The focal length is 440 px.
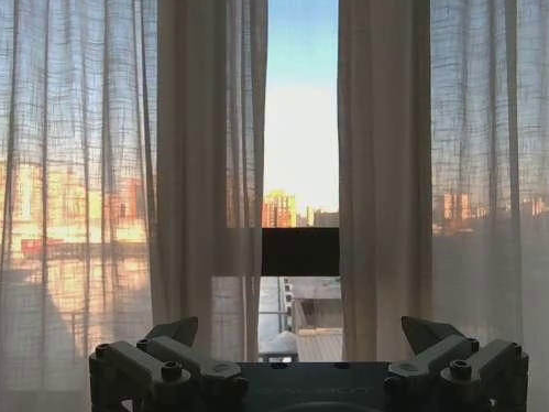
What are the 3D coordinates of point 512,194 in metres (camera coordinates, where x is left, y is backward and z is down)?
(-1.610, -2.904, -0.078)

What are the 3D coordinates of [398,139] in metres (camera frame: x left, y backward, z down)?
(-0.832, -2.908, -0.445)

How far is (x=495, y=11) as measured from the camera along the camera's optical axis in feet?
9.910

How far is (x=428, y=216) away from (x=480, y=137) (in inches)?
25.93

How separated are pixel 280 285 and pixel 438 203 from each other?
1.242 meters

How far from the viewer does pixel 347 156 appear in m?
2.959

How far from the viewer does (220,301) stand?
3.043 metres

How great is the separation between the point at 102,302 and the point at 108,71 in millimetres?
1737

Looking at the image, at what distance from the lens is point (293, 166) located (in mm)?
3160

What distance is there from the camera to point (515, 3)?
3.009 meters

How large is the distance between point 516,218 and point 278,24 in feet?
7.074

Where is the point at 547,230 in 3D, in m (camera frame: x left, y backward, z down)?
(-1.837, -2.867, 0.166)

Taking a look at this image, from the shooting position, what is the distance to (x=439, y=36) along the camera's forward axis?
3033 millimetres

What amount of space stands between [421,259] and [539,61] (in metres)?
1.601

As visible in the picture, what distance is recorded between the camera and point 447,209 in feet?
9.595

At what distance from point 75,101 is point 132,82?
0.471 meters

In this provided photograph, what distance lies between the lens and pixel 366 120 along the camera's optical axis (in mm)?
2966

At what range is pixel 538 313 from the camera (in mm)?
2849
